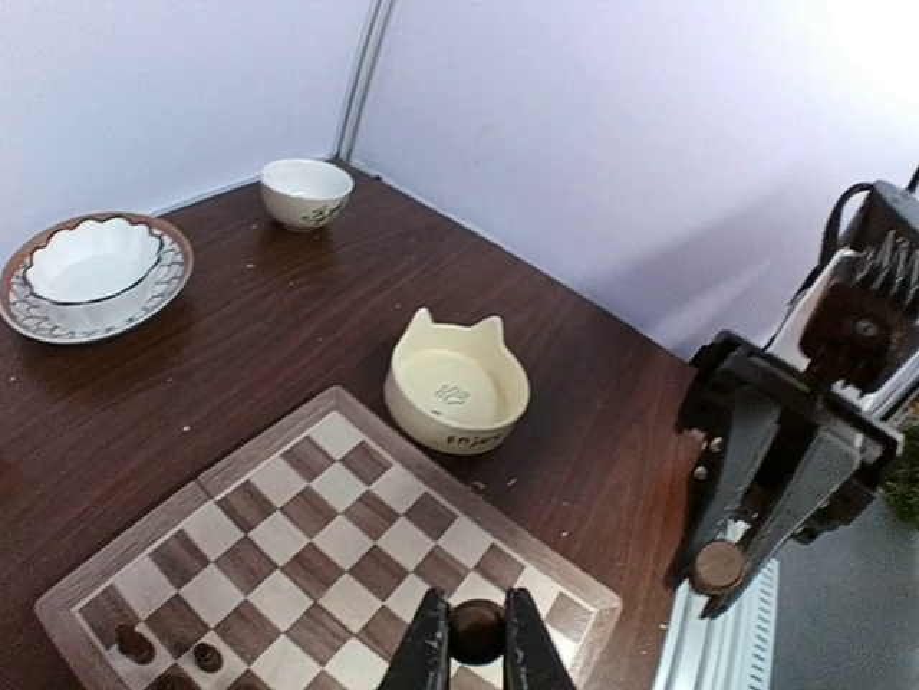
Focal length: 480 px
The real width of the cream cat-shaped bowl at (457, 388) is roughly 13 centimetres.
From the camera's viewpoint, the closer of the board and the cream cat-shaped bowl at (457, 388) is the board.
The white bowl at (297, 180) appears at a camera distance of 58 centimetres.
